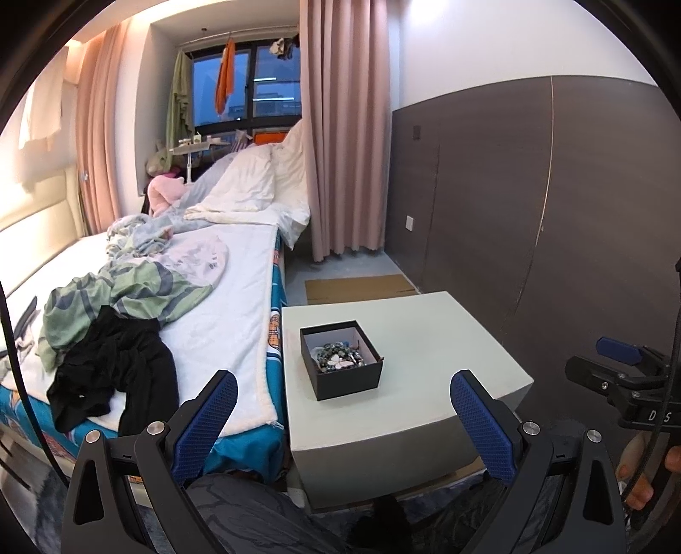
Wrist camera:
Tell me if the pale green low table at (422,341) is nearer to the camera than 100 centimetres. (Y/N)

Y

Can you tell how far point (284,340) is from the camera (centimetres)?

51.2 centimetres

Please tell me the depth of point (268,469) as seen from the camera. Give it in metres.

0.331 metres

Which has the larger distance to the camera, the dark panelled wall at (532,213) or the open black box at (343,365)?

the dark panelled wall

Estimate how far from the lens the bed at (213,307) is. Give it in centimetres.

59.7 centimetres

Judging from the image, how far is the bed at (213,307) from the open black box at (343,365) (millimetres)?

384 millimetres

